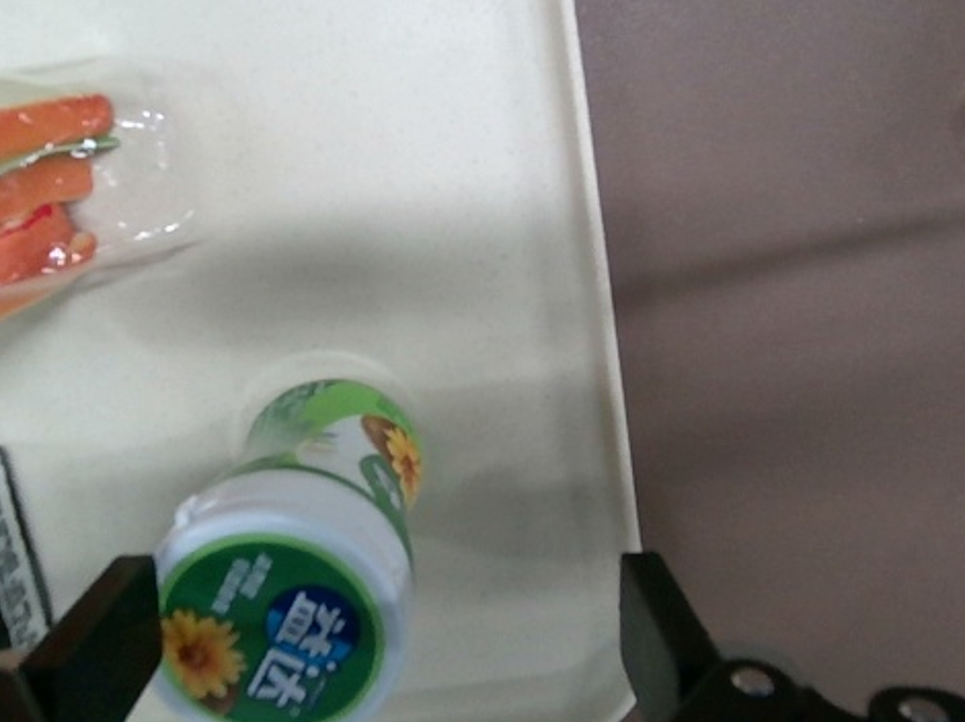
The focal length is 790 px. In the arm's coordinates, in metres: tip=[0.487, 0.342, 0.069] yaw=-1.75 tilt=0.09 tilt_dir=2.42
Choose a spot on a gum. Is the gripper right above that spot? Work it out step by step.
Gum: pixel (284, 628)
Where the gripper would land: (396, 561)
Error right in the picture ≈ -0.021 m
Error up in the picture ≈ -0.010 m
Picture right, in the arm's axes = (cos(yaw), sin(yaw)) = (cos(-1.75), sin(-1.75)) = (-0.178, -0.984)
Picture up, in the arm's axes = (-sin(yaw), cos(yaw)) = (0.984, -0.178)
Move = error right × picture right + error up × picture up = -0.021 × (-0.178, -0.984) + (-0.010) × (0.984, -0.178) = (-0.006, 0.022) m
New position = tip + move = (0.487, 0.342) + (-0.006, 0.022) = (0.481, 0.364) m
Distance to move = √((-0.006)² + 0.022²) = 0.023 m
Lined up (within 0.02 m)? 0.023 ≥ 0.02, so no
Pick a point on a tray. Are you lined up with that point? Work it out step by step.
Tray: pixel (399, 105)
Where the gripper would land: (396, 561)
Error right in the picture ≈ -0.004 m
Error up in the picture ≈ 0.089 m
Picture right, in the arm's axes = (cos(yaw), sin(yaw)) = (cos(-1.75), sin(-1.75)) = (-0.178, -0.984)
Picture up, in the arm's axes = (-sin(yaw), cos(yaw)) = (0.984, -0.178)
Move = error right × picture right + error up × picture up = -0.004 × (-0.178, -0.984) + 0.089 × (0.984, -0.178) = (0.088, -0.012) m
New position = tip + move = (0.487, 0.342) + (0.088, -0.012) = (0.575, 0.330) m
Distance to move = √(0.088² + (-0.012)²) = 0.089 m
Lined up (within 0.02 m)? 0.089 ≥ 0.02, so no
